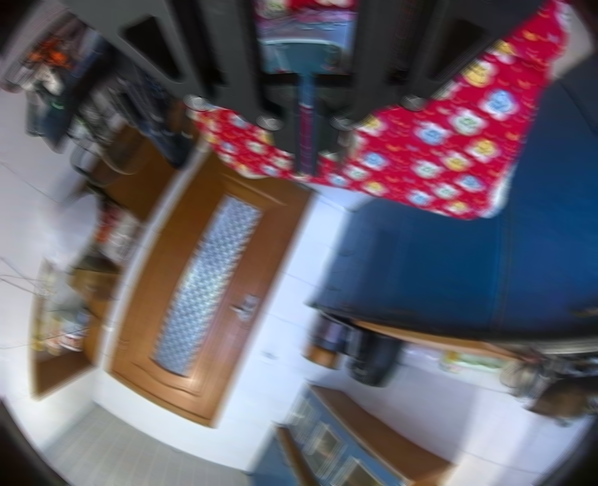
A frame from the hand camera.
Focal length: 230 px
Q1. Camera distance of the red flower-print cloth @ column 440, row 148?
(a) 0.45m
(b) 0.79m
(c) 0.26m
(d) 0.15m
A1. (c)

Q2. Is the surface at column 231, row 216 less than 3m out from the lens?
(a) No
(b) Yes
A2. (b)

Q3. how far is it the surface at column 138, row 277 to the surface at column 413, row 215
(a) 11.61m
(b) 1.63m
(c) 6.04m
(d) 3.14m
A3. (b)

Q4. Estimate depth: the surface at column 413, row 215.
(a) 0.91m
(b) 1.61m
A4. (a)

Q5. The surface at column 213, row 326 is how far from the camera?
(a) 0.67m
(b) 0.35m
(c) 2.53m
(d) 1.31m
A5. (d)

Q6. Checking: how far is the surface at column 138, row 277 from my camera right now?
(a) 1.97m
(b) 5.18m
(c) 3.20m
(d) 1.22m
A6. (d)

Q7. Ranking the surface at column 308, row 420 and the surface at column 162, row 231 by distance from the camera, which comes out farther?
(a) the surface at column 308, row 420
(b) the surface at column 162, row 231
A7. (b)

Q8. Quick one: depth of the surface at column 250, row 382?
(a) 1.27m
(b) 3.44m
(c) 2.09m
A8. (a)

